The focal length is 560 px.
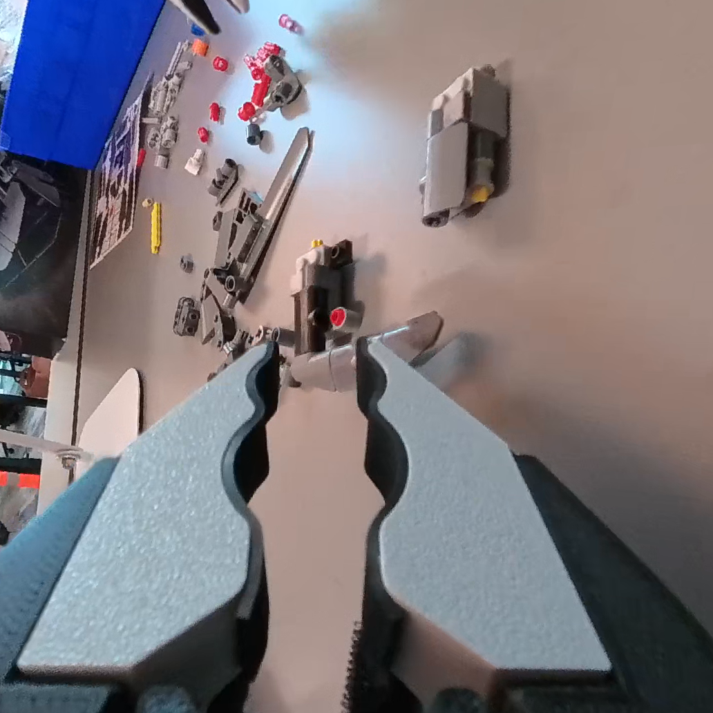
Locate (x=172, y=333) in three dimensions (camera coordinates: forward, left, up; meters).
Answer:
(0.356, 0.121, 0.013)

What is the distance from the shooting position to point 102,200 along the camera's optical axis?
1.977 feet

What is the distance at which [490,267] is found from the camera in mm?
159

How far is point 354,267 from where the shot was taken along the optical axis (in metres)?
0.21

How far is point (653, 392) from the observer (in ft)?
0.39

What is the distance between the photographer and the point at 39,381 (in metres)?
4.08

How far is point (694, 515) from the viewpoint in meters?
0.11

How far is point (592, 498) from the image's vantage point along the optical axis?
0.12 meters

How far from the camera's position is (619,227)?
133 mm

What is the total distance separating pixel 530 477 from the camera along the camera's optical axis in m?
0.09

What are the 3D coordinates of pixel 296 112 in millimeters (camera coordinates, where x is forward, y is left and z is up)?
(272, 30, 113)
